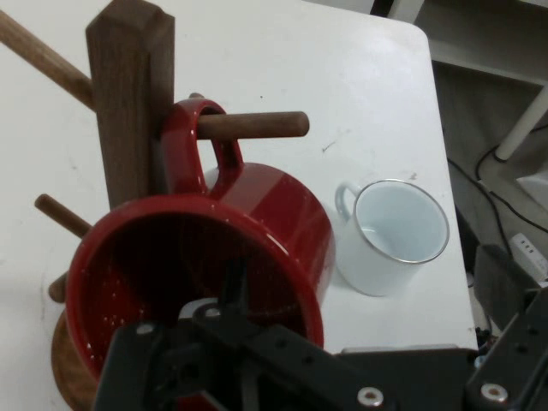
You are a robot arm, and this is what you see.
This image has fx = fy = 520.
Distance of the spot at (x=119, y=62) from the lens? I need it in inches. Roughly 6.8 inches.
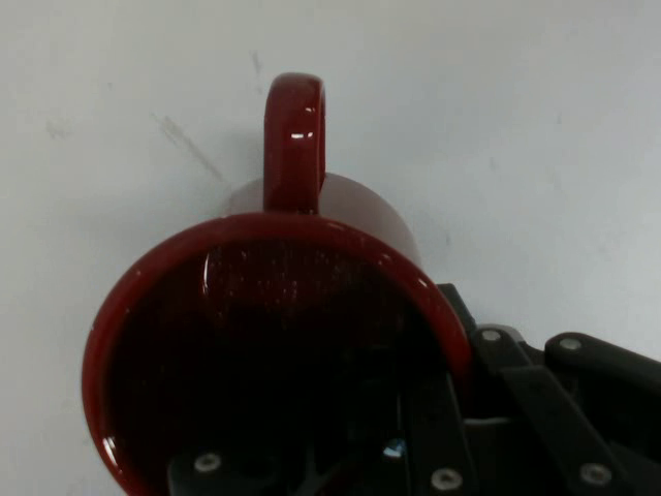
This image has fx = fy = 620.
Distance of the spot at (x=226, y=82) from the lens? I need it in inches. Roughly 10.7 inches.
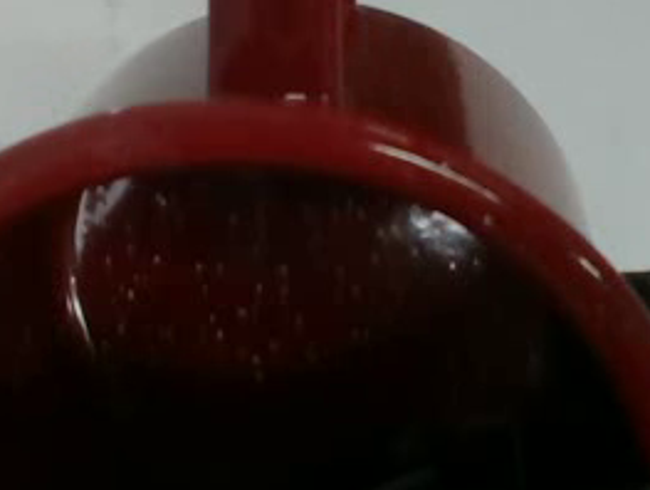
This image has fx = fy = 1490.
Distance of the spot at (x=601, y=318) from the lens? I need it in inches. Roughly 5.5 inches.
